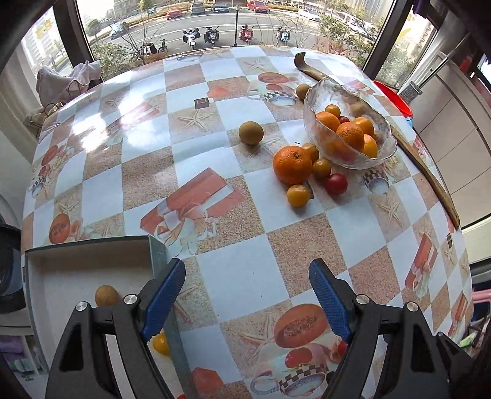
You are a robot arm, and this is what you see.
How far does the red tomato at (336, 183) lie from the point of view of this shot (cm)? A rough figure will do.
I'd estimate 18 cm.
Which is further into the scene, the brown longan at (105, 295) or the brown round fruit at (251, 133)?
The brown round fruit, it's more distant.
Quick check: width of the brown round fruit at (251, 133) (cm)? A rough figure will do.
Roughly 3 cm.
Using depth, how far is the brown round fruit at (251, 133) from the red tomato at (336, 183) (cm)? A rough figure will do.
10 cm
